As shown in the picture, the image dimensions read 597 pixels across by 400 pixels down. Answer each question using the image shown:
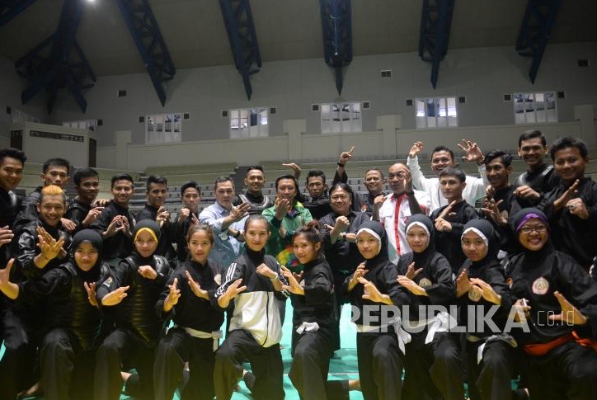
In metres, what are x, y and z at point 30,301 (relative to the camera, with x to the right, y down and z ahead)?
(-2.51, 0.95, 3.80)

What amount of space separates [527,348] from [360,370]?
4.71 ft

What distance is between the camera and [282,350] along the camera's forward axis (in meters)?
5.56

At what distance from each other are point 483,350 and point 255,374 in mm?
2136

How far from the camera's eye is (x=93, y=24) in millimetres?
18611

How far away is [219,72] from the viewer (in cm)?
2058

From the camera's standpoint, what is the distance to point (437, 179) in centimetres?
614

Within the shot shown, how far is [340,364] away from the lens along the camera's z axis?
5061 millimetres

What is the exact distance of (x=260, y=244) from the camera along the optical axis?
410cm

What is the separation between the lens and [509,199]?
14.7ft

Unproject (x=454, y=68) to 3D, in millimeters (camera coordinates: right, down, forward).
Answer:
(7252, -6083, 19271)

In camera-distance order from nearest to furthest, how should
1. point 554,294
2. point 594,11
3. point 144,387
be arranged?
point 554,294, point 144,387, point 594,11

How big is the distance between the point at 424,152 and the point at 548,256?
1649 centimetres

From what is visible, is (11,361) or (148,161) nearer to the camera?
(11,361)

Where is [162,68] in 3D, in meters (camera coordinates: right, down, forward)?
(-6.66, -6.42, 20.07)

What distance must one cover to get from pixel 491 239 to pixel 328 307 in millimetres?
1649

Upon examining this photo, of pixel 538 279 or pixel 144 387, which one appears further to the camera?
pixel 144 387

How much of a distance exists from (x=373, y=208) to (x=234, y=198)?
194 cm

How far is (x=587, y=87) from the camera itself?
18523 millimetres

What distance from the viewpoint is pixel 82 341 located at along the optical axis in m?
3.86

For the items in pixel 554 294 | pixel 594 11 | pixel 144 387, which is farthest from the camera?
pixel 594 11

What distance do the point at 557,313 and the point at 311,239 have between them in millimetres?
2152

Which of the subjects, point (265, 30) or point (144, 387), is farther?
point (265, 30)
